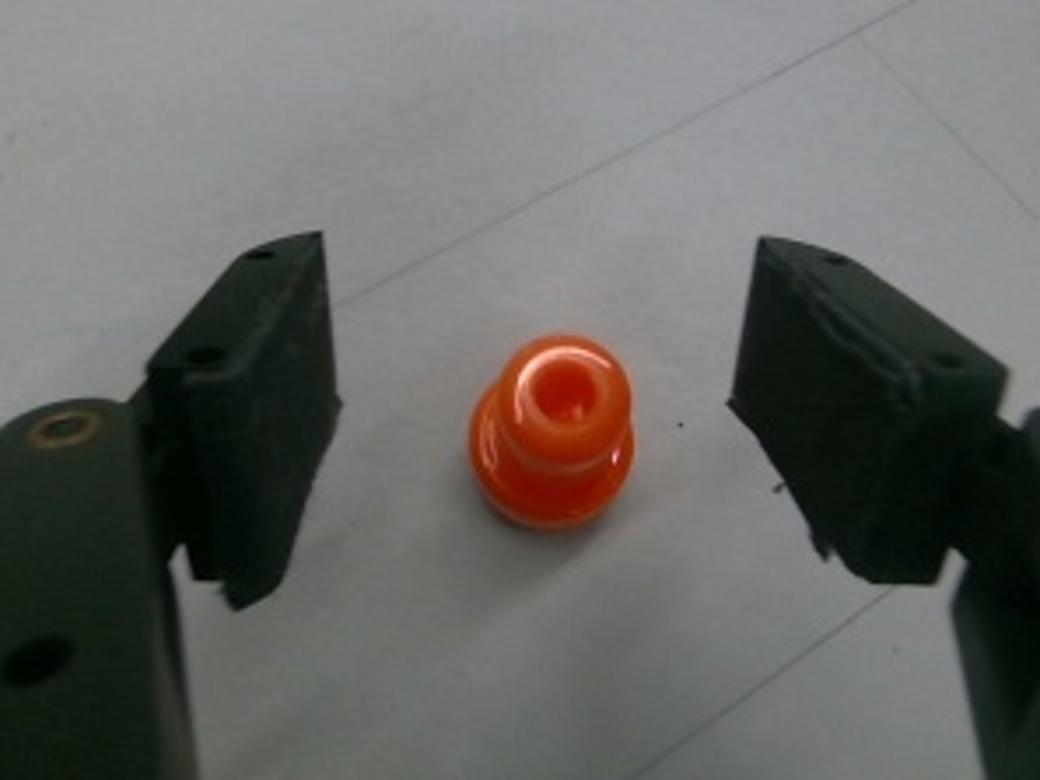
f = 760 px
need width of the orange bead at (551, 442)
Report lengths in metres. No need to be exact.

0.03 metres

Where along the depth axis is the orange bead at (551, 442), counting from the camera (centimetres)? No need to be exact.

11 centimetres

